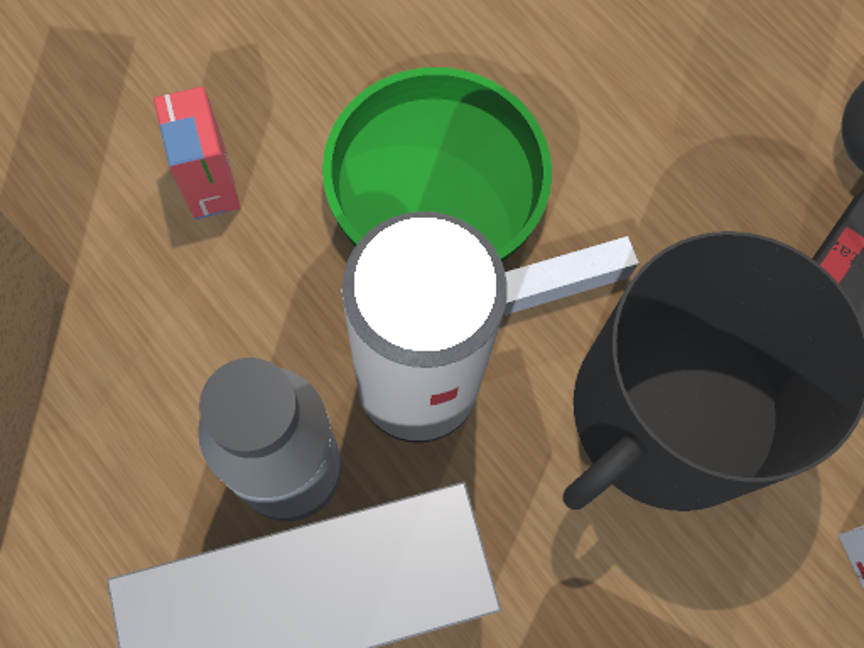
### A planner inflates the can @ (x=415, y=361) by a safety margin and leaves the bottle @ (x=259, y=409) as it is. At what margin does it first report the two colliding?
about 2 centimetres

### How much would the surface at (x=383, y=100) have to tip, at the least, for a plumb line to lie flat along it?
about 10°

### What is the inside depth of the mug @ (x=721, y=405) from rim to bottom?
about 9 centimetres

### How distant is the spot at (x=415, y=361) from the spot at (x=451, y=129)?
about 20 centimetres

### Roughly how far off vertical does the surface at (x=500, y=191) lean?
about 90°

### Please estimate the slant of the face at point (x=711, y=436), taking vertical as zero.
about 90°

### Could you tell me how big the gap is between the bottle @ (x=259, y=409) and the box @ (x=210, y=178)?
about 10 centimetres

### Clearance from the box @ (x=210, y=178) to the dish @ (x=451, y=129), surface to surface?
about 4 centimetres

